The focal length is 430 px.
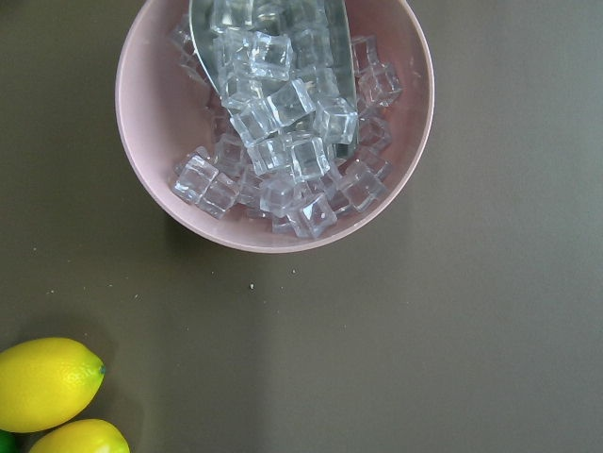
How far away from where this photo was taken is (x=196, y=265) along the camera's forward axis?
0.371 m

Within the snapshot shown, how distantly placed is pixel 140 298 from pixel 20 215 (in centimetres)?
12.9

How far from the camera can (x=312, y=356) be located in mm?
366

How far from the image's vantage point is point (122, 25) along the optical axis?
1.238 ft

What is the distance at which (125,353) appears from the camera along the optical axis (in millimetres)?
372

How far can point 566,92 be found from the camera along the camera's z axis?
0.361m

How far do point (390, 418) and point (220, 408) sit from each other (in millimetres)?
144

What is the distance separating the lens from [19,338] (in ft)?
1.233

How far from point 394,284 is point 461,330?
0.220 ft

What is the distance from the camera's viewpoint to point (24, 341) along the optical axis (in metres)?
0.376

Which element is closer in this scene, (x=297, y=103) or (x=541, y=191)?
(x=297, y=103)

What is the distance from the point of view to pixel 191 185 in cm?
30.2

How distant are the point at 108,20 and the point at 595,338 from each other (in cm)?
49.3

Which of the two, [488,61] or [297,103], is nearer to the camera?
[297,103]

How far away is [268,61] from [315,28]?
37 millimetres

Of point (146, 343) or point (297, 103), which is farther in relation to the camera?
point (146, 343)

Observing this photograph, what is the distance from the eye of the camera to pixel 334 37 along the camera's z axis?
0.278 metres

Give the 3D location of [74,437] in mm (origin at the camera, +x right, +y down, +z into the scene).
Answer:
(-170, 159, 325)

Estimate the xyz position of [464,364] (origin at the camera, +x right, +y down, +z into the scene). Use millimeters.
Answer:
(135, 116, 361)

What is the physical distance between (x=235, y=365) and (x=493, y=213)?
0.251 m

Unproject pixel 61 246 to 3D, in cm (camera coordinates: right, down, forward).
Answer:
(-20.8, 1.9, 37.6)
